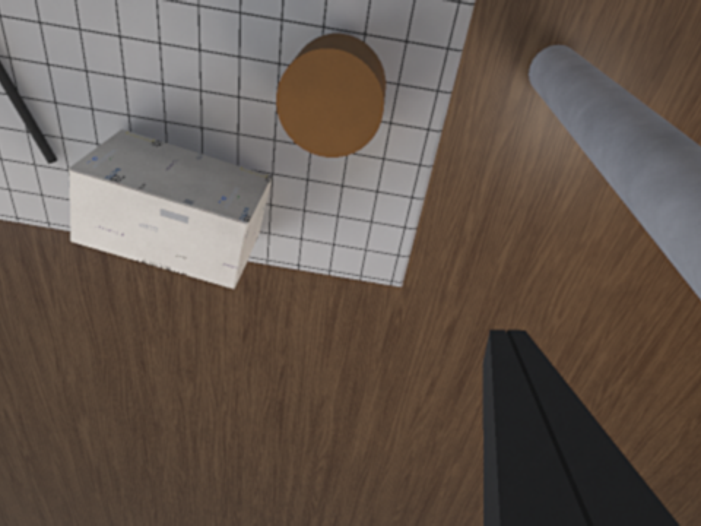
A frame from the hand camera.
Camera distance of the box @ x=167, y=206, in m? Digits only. 0.229
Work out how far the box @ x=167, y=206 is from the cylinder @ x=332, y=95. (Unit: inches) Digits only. 3.6
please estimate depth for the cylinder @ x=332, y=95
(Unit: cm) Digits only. 21.3
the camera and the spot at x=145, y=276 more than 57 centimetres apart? Yep.
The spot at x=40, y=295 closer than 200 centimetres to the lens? Yep.
